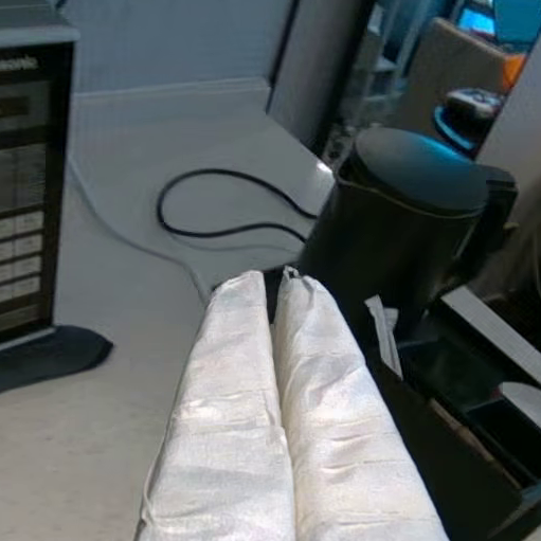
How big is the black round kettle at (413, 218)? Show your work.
Actual size ≈ 16.1 cm
Endpoints: (364, 330), (445, 148)
Size in the image = √((445 − 364)² + (330 − 148)²) = 199 px
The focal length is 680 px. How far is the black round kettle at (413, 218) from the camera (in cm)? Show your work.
Depth = focal length × actual size / size in the image = 680 × 16.1 / 199 = 55.0 cm
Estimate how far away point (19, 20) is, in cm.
38.2
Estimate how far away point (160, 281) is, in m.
0.709
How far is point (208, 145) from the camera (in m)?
0.926
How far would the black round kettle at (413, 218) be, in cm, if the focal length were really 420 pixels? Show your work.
Depth = focal length × actual size / size in the image = 420 × 16.1 / 199 = 34.0 cm
